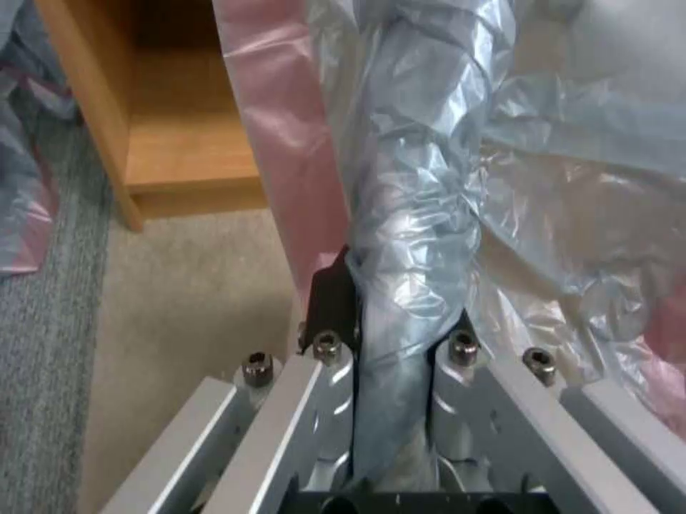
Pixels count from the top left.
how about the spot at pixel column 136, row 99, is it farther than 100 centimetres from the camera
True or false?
False.
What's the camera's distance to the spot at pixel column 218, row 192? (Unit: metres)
I'd say 0.468 metres.
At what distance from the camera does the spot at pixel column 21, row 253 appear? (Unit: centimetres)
I'd estimate 41.6 centimetres.
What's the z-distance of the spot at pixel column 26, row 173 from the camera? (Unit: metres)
I'd estimate 0.440 metres.
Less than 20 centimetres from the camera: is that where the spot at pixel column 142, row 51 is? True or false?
False.
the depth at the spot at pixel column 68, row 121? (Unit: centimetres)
Looks like 51.3 centimetres.
